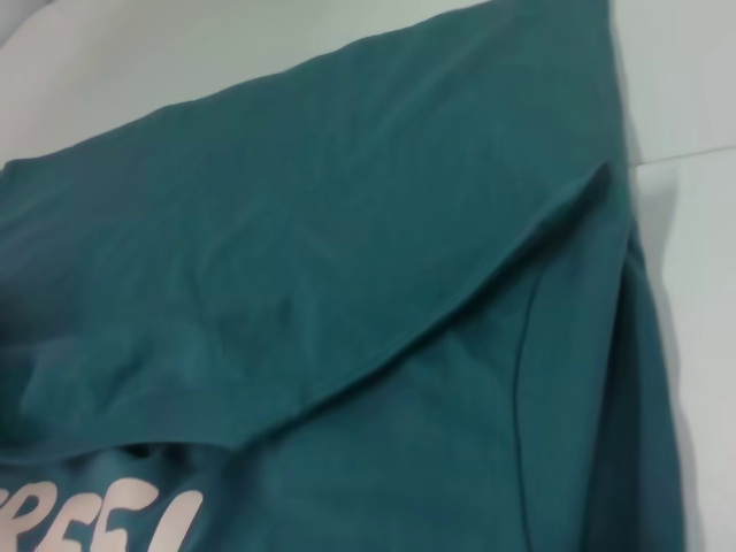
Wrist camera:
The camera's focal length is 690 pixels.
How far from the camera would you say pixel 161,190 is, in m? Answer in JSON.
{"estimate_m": 0.498}

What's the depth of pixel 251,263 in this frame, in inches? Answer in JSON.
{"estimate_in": 15.6}

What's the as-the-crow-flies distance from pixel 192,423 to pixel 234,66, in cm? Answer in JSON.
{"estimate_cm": 37.7}

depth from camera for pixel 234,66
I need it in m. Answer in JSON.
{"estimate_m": 0.606}

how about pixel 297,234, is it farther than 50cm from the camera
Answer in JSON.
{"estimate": false}

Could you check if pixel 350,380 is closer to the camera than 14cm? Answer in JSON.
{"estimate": false}

